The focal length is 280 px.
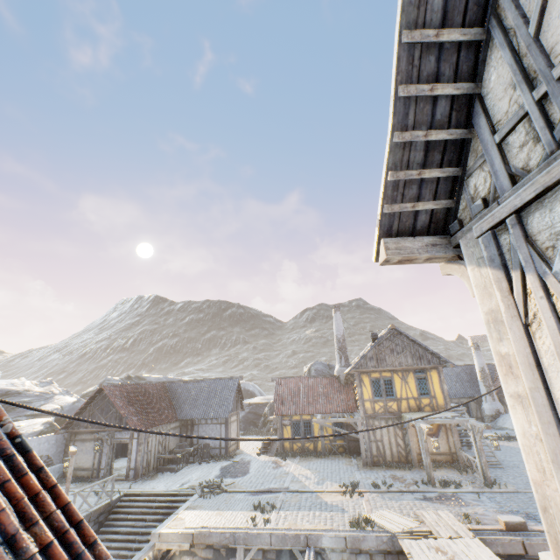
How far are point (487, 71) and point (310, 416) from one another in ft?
78.2

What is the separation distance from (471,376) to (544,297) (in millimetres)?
34550

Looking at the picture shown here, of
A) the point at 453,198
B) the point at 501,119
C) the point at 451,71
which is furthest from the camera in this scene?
the point at 453,198

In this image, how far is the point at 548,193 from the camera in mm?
2033

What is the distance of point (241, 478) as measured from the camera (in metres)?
17.4

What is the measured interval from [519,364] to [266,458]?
2322 centimetres

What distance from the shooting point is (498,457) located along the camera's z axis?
61.4 ft

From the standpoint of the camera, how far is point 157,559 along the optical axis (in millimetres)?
11203

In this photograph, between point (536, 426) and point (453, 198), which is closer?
point (536, 426)

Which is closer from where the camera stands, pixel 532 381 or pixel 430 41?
pixel 532 381

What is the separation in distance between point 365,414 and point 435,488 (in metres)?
5.56

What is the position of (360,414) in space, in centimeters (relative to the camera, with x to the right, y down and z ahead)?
(557, 934, 1947)

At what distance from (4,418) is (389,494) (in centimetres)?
1657

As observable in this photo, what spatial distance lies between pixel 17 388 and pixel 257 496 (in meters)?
31.1

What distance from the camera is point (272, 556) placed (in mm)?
10789

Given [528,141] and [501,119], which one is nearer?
[528,141]

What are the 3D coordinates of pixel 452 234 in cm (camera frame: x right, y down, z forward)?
(199, -52, 322)

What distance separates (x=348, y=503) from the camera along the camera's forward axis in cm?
1318

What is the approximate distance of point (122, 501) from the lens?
51.4ft

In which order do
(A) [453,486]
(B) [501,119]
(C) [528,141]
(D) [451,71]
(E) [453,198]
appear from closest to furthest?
1. (C) [528,141]
2. (B) [501,119]
3. (D) [451,71]
4. (E) [453,198]
5. (A) [453,486]

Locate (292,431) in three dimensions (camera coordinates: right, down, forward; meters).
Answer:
(1.02, 12.20, 22.50)

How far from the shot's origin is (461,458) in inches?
677

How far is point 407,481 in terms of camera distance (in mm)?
15414
